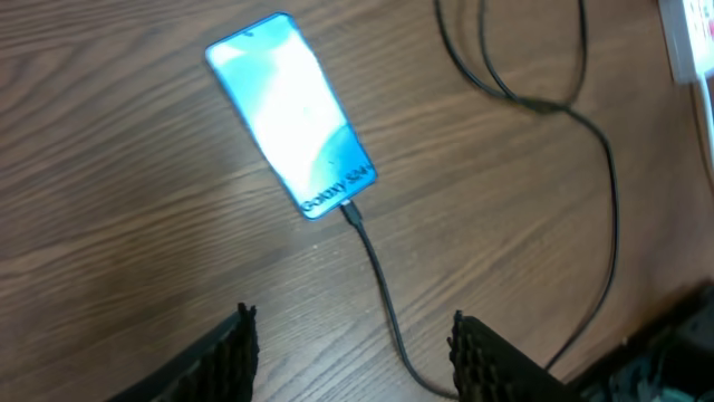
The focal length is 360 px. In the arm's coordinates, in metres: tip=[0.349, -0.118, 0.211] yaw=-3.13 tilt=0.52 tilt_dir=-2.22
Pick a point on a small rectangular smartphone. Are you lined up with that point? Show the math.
Small rectangular smartphone: pixel (263, 63)
Where the gripper would land: (269, 227)
Error right in the picture ≈ -0.005 m
Error up in the picture ≈ 0.130 m
Picture right, in the arm's axes = (cos(yaw), sin(yaw)) = (cos(-3.13), sin(-3.13)) = (-1.000, -0.012)
Picture up, in the arm's axes = (-sin(yaw), cos(yaw)) = (0.012, -1.000)
Move = error right × picture right + error up × picture up = -0.005 × (-1.000, -0.012) + 0.130 × (0.012, -1.000) = (0.007, -0.130) m
Goal = tip + move = (0.349, -0.118) + (0.007, -0.130) = (0.356, -0.248) m
Length of the move = √(0.007² + (-0.130)²) = 0.130 m
Lined up (within 0.02 m)? 0.130 ≥ 0.02, so no
